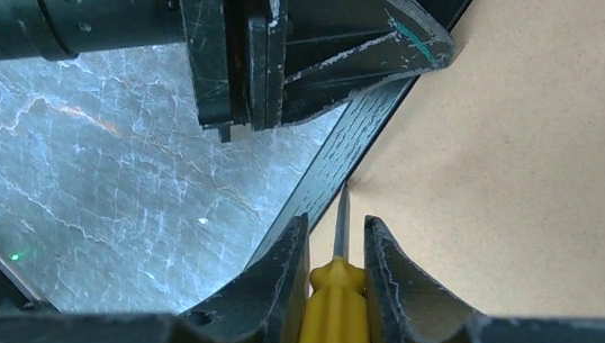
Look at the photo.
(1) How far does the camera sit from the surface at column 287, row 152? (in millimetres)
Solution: It's 268 mm away.
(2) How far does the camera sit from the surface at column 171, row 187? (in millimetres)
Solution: It's 312 mm away.
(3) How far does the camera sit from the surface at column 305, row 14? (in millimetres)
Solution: It's 153 mm away.
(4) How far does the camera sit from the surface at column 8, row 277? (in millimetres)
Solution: It's 412 mm away.
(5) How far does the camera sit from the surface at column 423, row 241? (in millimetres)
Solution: It's 223 mm away.
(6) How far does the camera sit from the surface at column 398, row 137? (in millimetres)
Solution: It's 219 mm away.
